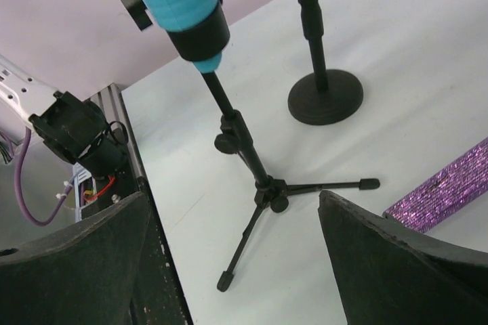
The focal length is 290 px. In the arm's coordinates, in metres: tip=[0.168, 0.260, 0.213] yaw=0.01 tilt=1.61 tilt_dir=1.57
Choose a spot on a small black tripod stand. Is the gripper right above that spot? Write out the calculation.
Small black tripod stand: pixel (234, 142)
Going straight down, the gripper lands at: (303, 305)
Offset right in the picture: about -0.018 m
Offset up in the picture: about 0.095 m
Picture right, in the arm's axes = (cos(yaw), sin(yaw)) = (cos(0.01), sin(0.01)) = (1.000, 0.010)
Picture up, in the arm's axes = (-sin(yaw), cos(yaw)) = (-0.010, 1.000)
Move = offset right * picture right + offset up * picture up = -0.018 * (1.000, 0.010) + 0.095 * (-0.010, 1.000) = (-0.019, 0.095) m
Target = tip + move = (0.168, 0.260) + (-0.019, 0.095) = (0.149, 0.355) m
Length of the move = sqrt((-0.019)^2 + 0.095^2) = 0.097 m
Lined up (within 0.02 m)? 0.097 >= 0.02, so no
